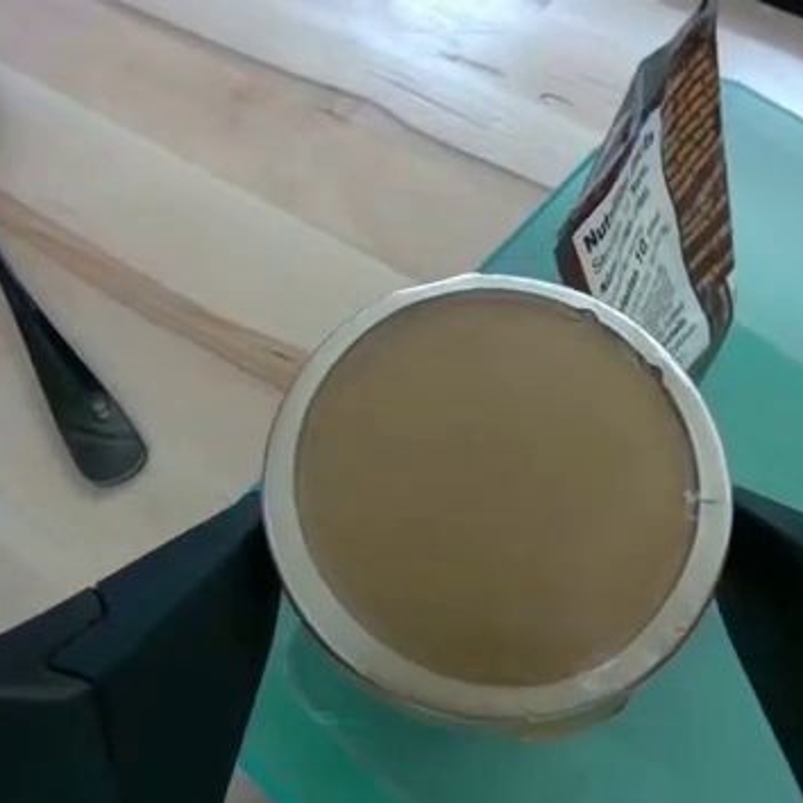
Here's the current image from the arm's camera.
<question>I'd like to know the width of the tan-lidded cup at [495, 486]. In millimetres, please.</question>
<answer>Roughly 56 millimetres</answer>
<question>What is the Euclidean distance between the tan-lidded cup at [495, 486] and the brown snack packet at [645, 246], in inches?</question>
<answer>Roughly 2.7 inches</answer>
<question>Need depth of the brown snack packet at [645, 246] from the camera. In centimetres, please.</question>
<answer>Roughly 13.8 centimetres</answer>
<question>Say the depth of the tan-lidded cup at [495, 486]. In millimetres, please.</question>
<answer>Roughly 91 millimetres</answer>
